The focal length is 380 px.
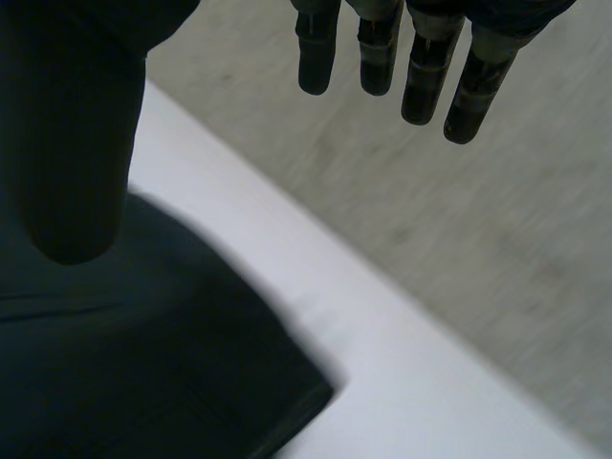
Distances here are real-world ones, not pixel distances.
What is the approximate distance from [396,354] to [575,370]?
0.247m

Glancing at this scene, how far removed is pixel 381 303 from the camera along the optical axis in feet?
1.779

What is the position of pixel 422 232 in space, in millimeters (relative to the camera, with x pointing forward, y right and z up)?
(567, 180, -10)

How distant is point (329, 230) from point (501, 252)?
25.7 centimetres

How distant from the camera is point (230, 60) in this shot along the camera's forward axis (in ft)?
2.230

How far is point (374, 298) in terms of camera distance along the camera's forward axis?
0.545 metres

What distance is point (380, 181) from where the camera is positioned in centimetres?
58.6

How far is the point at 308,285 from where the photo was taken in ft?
1.626

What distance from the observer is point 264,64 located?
652mm

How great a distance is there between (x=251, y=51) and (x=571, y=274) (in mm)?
603

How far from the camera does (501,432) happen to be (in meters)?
0.458

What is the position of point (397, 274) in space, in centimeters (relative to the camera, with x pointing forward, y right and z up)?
(59.0, 14.8, -7.6)

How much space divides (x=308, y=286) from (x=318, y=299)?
0.074 ft

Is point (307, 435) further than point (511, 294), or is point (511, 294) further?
point (511, 294)

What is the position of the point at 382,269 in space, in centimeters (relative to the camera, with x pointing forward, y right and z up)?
(59.9, 12.7, -6.8)

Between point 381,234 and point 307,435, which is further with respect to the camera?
point 381,234

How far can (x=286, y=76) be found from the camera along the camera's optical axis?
25.05 inches

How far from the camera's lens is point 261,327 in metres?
0.413

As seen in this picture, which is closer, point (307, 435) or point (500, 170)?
point (307, 435)

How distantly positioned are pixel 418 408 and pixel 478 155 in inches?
13.42

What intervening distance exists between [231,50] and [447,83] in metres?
0.381
